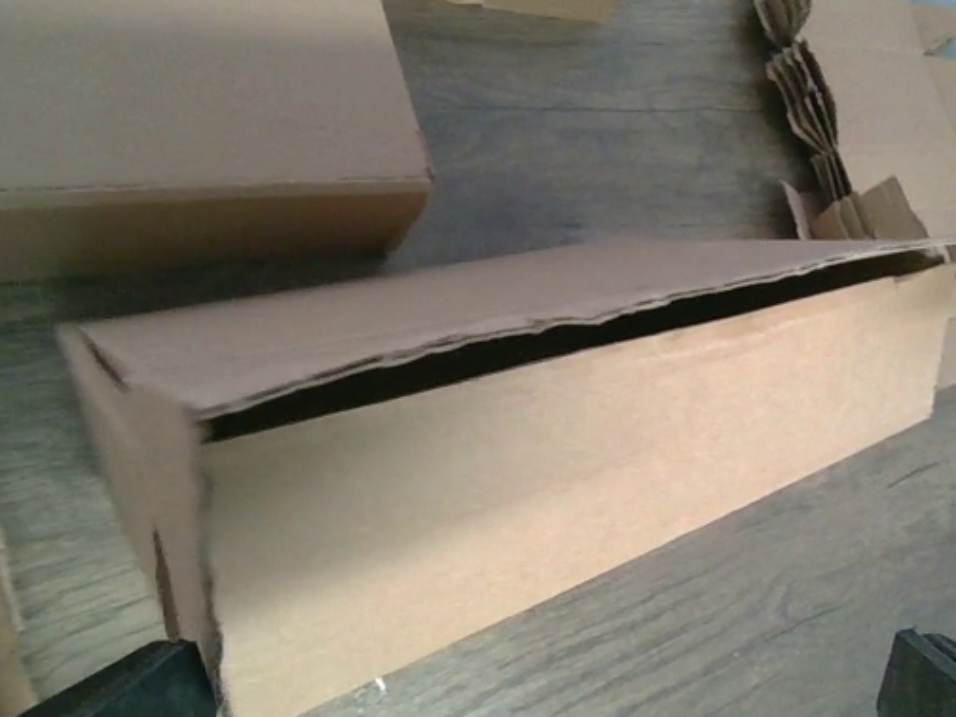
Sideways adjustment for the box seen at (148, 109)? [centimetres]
My estimate is 14.1 centimetres left.

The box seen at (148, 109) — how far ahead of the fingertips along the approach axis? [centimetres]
Approximately 21.2 centimetres.

